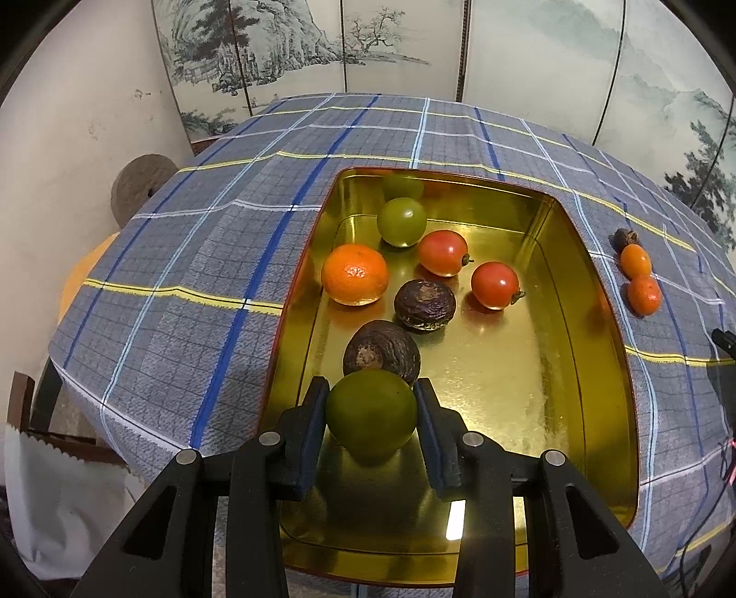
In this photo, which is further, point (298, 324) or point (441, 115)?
point (441, 115)

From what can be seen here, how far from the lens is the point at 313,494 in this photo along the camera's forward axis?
0.120 meters

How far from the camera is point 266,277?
199mm

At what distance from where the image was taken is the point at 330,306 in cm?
18.1

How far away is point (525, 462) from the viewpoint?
2.64 inches

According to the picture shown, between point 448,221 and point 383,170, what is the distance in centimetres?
7.1

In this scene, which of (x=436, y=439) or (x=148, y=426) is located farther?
(x=148, y=426)

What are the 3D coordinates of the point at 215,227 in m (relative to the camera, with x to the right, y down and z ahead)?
(-0.145, -0.080, 0.231)

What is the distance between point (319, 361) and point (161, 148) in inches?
67.07

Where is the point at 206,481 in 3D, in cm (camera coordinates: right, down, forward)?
(-4.7, 4.9, 6.0)

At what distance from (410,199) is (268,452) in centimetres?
17.9

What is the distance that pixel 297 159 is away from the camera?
298mm

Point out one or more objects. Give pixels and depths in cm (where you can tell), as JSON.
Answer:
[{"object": "smaller green fruit", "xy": [401, 222], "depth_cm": 18.8}, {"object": "gold tin", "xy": [593, 331], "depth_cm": 13.3}, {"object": "plaid tablecloth", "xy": [193, 257], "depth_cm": 21.1}, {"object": "wrinkled dark fruit", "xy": [381, 353], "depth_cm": 13.4}, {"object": "round brown disc", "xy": [140, 182]}, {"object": "mandarin", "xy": [354, 274], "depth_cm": 15.7}]

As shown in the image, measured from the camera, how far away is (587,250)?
0.466ft

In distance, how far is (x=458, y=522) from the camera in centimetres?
10.9

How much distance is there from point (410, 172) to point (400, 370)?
0.142 m

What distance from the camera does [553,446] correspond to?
0.126 metres

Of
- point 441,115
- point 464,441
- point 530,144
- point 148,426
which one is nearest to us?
point 464,441
